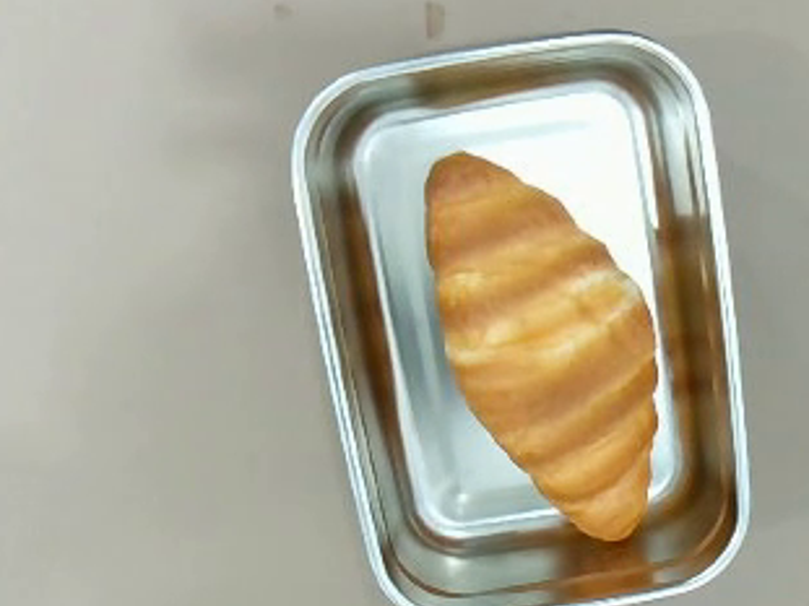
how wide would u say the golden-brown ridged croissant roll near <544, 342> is ~67 mm
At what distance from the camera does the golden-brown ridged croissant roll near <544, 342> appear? ~297 mm
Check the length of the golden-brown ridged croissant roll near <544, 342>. ~128 mm
